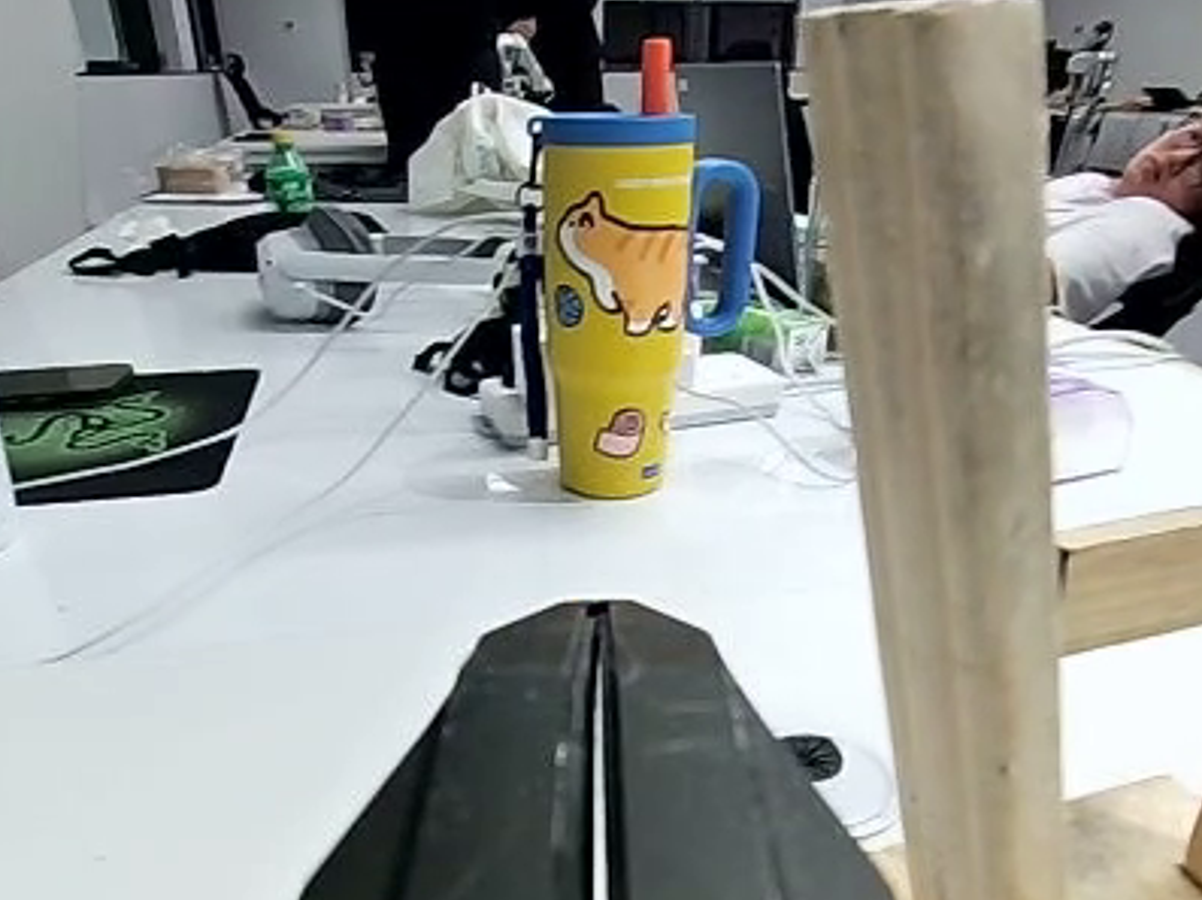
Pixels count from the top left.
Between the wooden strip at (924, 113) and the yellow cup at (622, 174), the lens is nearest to the wooden strip.
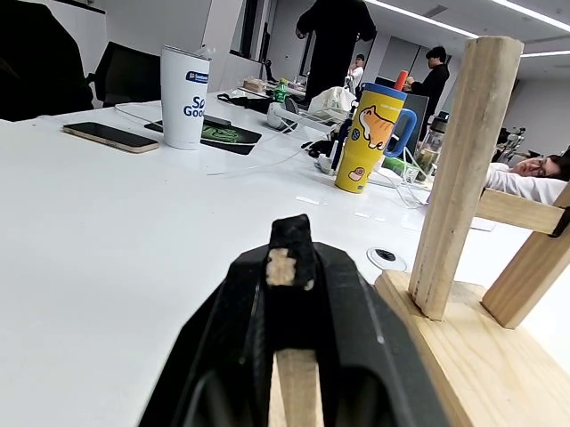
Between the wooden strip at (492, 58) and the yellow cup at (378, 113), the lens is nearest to the wooden strip.
